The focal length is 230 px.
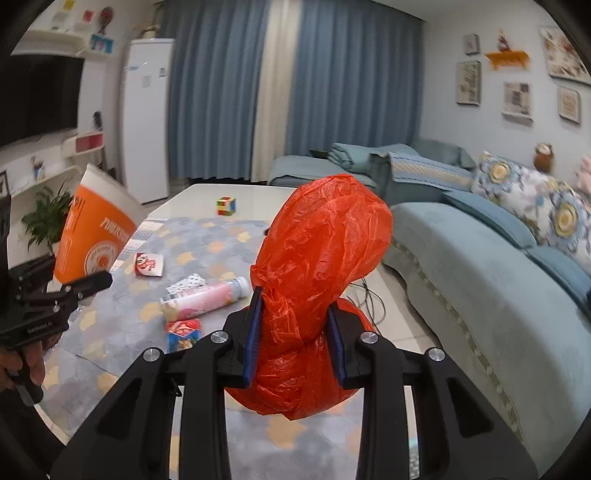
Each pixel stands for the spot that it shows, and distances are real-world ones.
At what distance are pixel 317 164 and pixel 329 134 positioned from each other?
0.714m

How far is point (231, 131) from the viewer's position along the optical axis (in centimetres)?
211.7

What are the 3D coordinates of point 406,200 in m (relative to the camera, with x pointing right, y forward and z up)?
(0.653, 1.219, 0.232)

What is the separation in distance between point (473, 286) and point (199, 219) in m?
0.995

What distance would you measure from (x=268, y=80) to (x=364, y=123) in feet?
3.626

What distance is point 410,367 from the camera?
65mm

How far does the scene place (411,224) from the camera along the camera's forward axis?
3.369 ft

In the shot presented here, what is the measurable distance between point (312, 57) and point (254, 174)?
1436 millimetres

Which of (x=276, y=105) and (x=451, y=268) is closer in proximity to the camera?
(x=451, y=268)

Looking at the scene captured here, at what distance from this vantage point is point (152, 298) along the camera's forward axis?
1.290 feet

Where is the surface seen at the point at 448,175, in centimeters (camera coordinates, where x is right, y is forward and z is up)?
(97.4, 117.1, 40.8)

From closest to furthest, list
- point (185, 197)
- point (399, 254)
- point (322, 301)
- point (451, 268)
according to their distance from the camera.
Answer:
point (322, 301), point (451, 268), point (185, 197), point (399, 254)

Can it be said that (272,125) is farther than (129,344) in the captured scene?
Yes

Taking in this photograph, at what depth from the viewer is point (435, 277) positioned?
31.97 inches

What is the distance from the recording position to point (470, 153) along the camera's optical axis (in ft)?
4.655

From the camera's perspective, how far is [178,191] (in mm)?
2336

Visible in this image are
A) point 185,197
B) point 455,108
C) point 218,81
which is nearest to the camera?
point 185,197

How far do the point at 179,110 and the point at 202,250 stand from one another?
7.121ft

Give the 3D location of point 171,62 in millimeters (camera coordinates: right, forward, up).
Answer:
(-1233, 1481, 1765)

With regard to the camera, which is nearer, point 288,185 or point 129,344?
point 129,344

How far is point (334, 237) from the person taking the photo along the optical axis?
0.101 metres

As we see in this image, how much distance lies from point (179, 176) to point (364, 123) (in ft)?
6.960

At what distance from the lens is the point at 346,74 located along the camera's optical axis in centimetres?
189.7
